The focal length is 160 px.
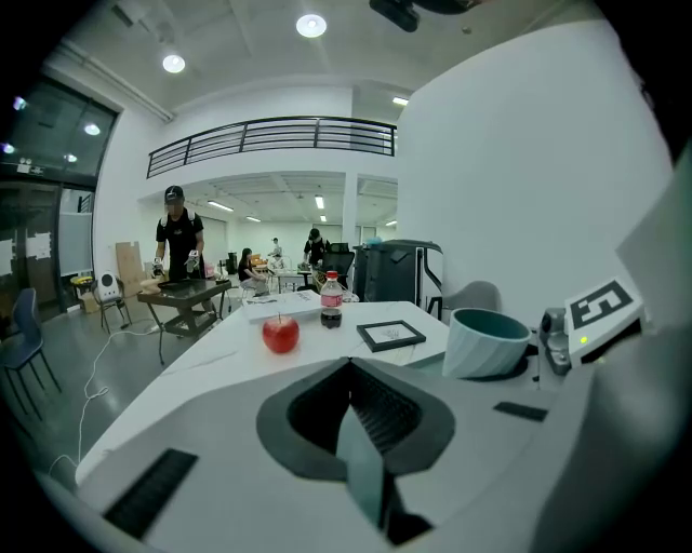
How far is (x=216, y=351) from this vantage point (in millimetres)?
287

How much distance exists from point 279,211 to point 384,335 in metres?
5.58

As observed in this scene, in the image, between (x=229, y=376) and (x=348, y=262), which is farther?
(x=348, y=262)

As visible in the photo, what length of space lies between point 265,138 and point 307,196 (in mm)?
1783

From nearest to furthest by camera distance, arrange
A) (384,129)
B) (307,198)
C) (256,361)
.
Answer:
(256,361)
(384,129)
(307,198)

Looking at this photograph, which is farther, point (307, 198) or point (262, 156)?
point (307, 198)

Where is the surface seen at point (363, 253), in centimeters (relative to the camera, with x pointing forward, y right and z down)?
(202.4, 20.6, -29.9)

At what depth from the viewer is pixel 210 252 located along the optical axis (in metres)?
5.00

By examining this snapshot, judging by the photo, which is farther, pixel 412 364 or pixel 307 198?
pixel 307 198

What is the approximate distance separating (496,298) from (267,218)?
5.84 metres

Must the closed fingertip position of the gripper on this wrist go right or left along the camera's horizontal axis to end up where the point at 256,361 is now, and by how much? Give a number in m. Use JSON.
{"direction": "left", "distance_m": 0.191}

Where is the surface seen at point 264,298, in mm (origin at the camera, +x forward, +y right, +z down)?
(519, -282, 73)

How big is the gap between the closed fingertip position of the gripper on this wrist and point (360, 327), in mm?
342

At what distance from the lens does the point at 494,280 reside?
3.133ft

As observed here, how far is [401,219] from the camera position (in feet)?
8.45

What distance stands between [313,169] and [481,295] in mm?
3003

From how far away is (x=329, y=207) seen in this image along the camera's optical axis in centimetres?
495.8

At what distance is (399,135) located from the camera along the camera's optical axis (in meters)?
2.41

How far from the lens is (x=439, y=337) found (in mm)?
399

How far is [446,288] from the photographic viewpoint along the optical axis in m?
1.51

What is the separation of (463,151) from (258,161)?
315.7cm

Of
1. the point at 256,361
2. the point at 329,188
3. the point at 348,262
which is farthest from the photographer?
the point at 329,188

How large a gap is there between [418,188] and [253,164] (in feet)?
9.43

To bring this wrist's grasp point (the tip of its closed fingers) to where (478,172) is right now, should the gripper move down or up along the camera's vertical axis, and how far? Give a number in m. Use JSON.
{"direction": "up", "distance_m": 0.930}

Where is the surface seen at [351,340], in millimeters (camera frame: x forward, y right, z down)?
(392, 11, 159)

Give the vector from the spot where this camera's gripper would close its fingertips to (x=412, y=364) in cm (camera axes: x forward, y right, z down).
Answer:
(17.1, 11.7, 11.5)

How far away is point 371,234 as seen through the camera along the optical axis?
6.04 meters
